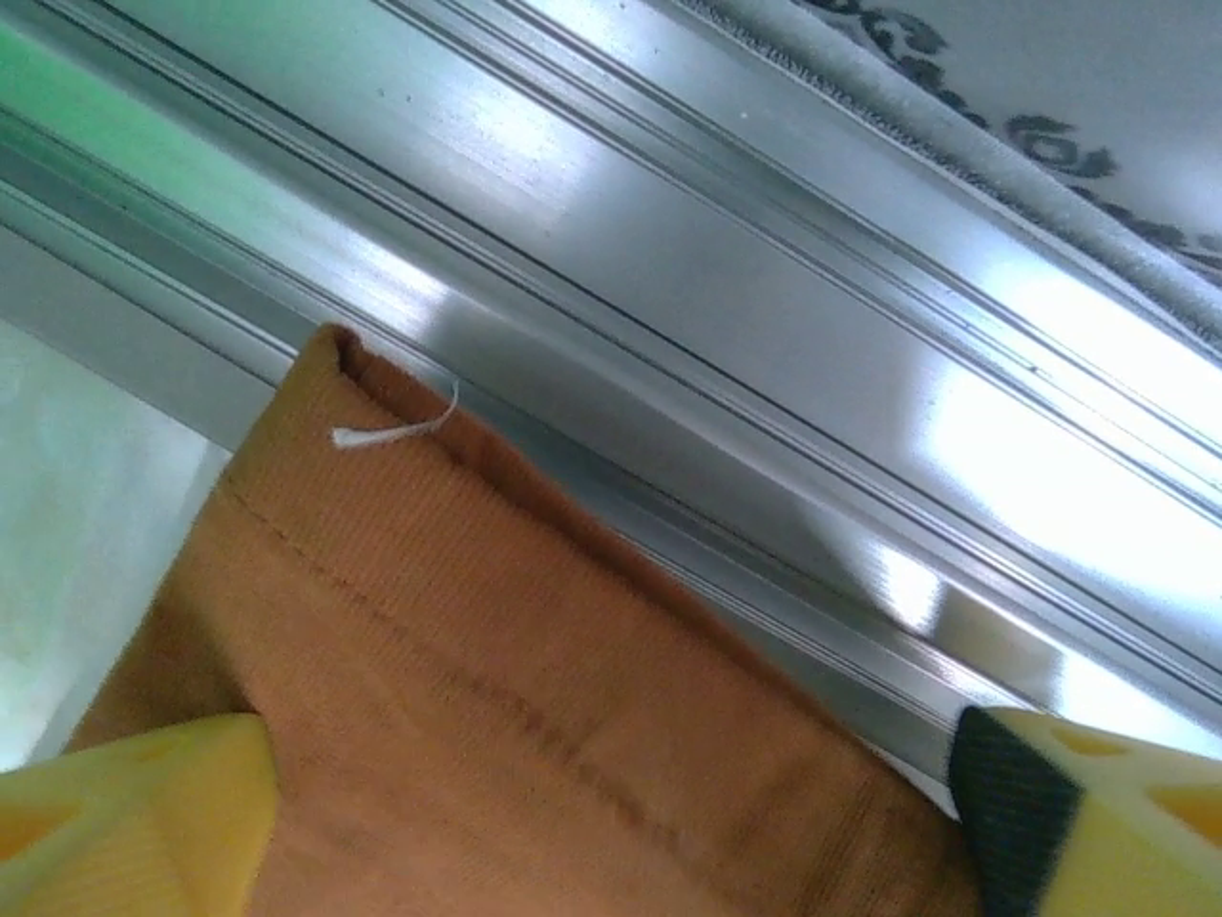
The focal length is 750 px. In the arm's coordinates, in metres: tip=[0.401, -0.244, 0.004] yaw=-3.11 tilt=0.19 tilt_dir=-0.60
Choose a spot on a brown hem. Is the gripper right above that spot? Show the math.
Brown hem: at (518, 652)
Spot straight below the gripper: (616, 750)
Error right in the image ≈ -0.010 m
Error up in the image ≈ 0.017 m
Image right, in the arm's axes = (cos(yaw), sin(yaw)) = (cos(-3.11), sin(-3.11)) = (-1.000, -0.032)
Image up, in the arm's axes = (-sin(yaw), cos(yaw)) = (0.032, -1.000)
Move = error right · image right + error up · image up = -0.010 · (-1.000, -0.032) + 0.017 · (0.032, -1.000) = (0.011, -0.017) m
Target = tip + move = (0.401, -0.244) + (0.011, -0.017) = (0.412, -0.261) m
Distance to move = √(0.011² + (-0.017)²) = 0.02025 m
Lined up (within 0.02 m)? 0.02025 ≥ 0.02, so no
